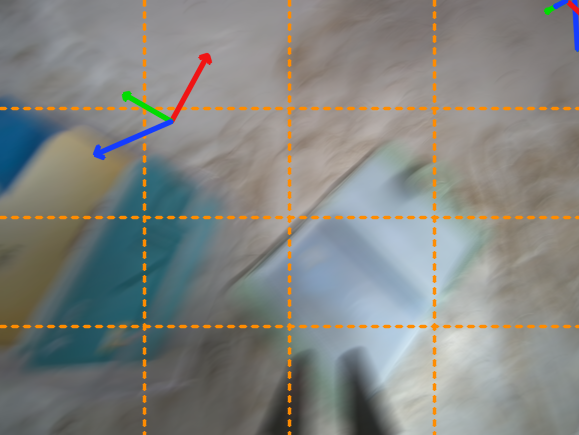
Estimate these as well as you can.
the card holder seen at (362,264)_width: 9.8 cm
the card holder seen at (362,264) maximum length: 15.8 cm
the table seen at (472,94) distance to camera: 23.0 cm
